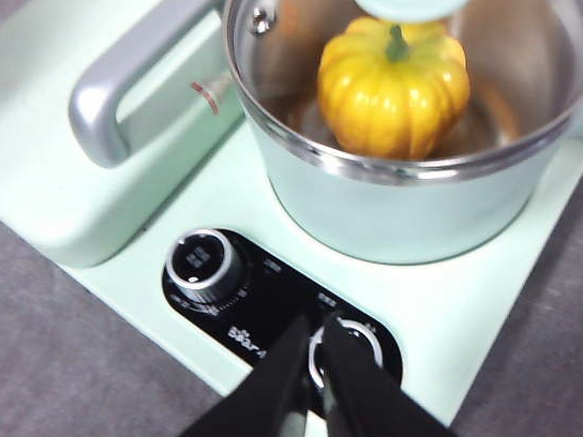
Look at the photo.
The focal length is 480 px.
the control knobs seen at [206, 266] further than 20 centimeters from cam yes
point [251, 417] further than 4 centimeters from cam yes
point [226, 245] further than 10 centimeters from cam yes
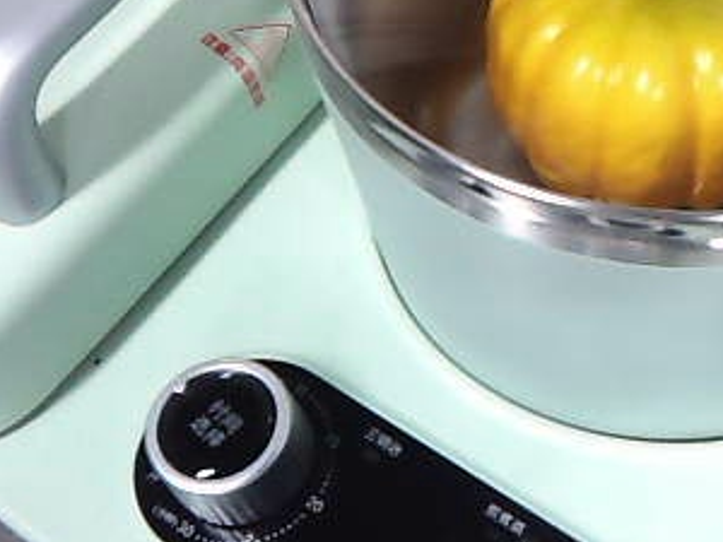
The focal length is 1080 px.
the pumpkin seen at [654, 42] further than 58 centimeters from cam no
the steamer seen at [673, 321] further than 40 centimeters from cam no
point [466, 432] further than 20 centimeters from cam yes
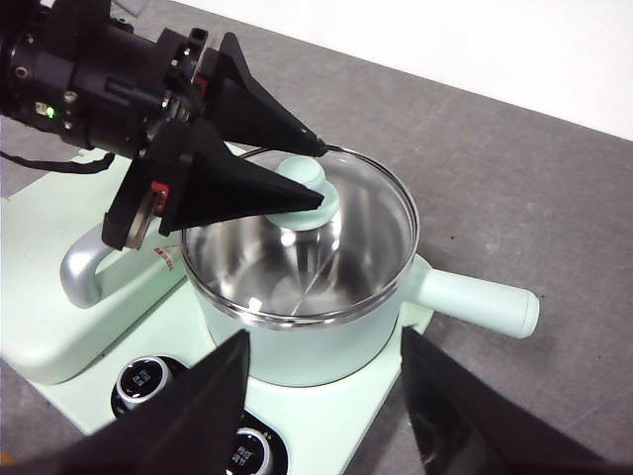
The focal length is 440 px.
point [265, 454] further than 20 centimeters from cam yes
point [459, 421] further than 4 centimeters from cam yes
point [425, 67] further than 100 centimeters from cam no
